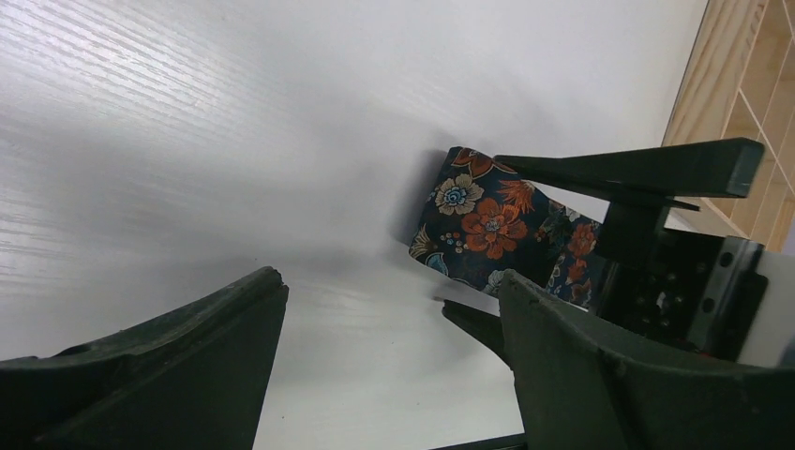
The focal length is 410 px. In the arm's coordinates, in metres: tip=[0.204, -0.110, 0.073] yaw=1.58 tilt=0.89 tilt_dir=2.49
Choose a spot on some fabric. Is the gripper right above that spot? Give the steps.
Fabric: pixel (492, 229)
Where the gripper would land: (312, 238)
Gap right in the picture ≈ 0.073 m
Gap up in the picture ≈ 0.004 m
Picture right, in the arm's axes = (cos(yaw), sin(yaw)) = (cos(1.58), sin(1.58)) = (-0.009, 1.000)
Picture up, in the arm's axes = (-sin(yaw), cos(yaw)) = (-1.000, -0.009)
Move = gap right · picture right + gap up · picture up = 0.073 · (-0.009, 1.000) + 0.004 · (-1.000, -0.009) = (-0.005, 0.073) m
Target = tip + move = (0.204, -0.110) + (-0.005, 0.073) = (0.199, -0.037) m
Length of the move = √((-0.005)² + 0.073²) = 0.073 m
Lined up (within 0.02 m)? 0.073 ≥ 0.02, so no
